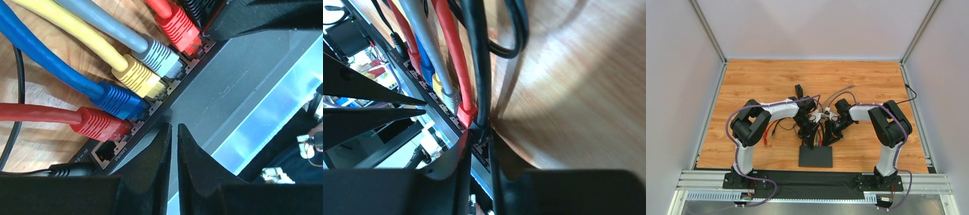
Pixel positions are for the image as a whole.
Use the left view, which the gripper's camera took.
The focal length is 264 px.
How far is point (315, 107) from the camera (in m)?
0.82
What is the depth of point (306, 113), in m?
0.94
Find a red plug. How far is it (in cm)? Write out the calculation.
Position in the image: (181, 31)
Opposite edges: (168, 38), (190, 21)
Span in the image = √((190 - 168)² + (38 - 21)²) = 28 px
Physical span ≈ 1.3 cm
Distance from the camera = focal length · physical span / span in the image = 264 · 1.3 / 28 = 12.3 cm
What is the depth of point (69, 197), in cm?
3.1
